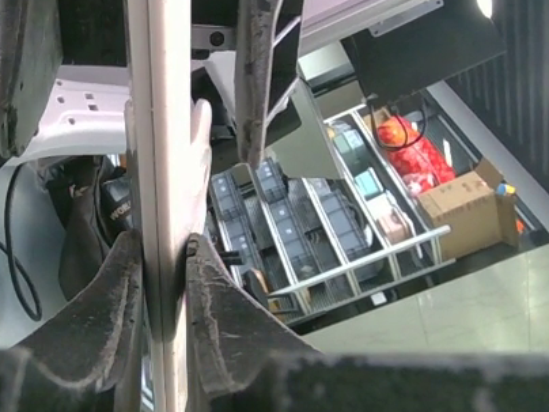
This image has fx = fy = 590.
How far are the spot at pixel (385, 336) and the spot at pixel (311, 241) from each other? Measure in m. About 0.88 meters apart.
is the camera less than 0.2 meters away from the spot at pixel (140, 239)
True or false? True
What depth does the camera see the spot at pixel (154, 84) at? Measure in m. It's roughly 0.10 meters from the lens.
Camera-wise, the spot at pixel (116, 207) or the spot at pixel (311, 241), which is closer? The spot at pixel (116, 207), it seems.
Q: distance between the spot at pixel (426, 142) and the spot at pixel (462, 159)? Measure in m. My estimate is 0.30 meters.
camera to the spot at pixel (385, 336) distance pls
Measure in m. Somewhere near 4.60 meters.
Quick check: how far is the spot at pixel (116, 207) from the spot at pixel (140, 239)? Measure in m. Somewhere around 0.70 meters.
